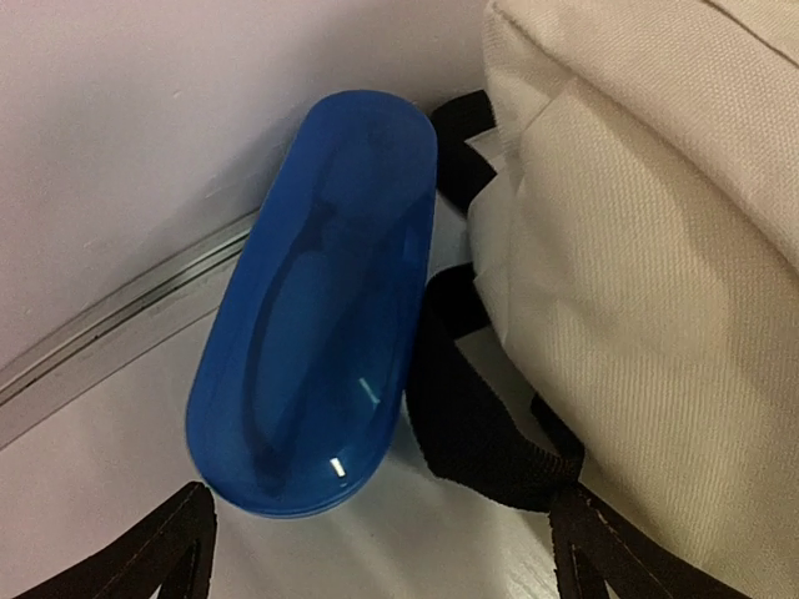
From the fingertips, the distance to the bag seen at (637, 243) comes to 3.1 inches.
I need to move sideways to line up with the blue case seen at (295, 399), and the move is 0.9 inches to the left.
In the wrist camera image, the vertical offset of the blue case seen at (295, 399) from the gripper's pointing line is 0.9 inches up.
Along where the gripper points, the separation between its tips and the blue case seen at (295, 399) is 0.6 inches.
